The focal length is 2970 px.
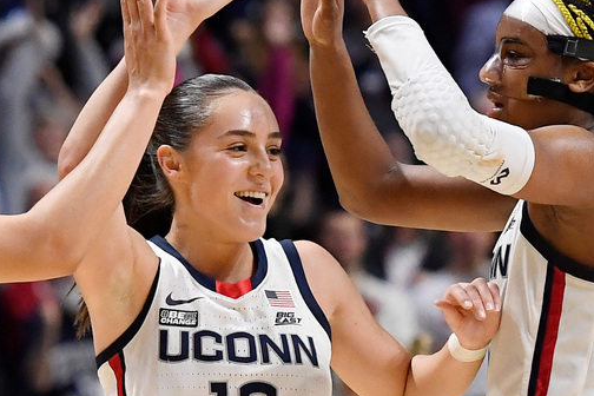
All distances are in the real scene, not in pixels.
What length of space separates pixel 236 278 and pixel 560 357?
969 mm

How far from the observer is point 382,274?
21.1 meters

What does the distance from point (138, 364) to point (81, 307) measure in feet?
1.99

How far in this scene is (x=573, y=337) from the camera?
25.7 feet

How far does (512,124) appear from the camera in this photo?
828cm

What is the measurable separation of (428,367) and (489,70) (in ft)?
2.86

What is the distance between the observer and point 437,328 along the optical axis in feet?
63.9

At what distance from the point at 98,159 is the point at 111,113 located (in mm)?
773

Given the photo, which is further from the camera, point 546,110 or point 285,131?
point 285,131

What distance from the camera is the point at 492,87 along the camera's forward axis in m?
8.65

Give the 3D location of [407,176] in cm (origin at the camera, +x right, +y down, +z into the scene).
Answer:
(34, -7, 909)

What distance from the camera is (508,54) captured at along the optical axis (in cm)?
840

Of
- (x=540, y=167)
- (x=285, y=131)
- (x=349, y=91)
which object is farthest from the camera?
(x=285, y=131)

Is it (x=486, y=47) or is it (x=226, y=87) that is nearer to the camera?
(x=226, y=87)

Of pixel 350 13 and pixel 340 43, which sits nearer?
pixel 340 43

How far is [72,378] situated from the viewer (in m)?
18.1

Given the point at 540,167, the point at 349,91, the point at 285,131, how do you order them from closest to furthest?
1. the point at 540,167
2. the point at 349,91
3. the point at 285,131

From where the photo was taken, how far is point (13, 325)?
1926 cm

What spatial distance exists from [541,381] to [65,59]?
15316 mm

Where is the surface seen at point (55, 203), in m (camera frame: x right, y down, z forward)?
(-0.58, 0.01, 7.11)

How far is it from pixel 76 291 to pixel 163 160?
10045 millimetres

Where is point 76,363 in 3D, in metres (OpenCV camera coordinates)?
(-1.36, 1.02, 18.21)

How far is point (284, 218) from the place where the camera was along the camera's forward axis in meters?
20.8
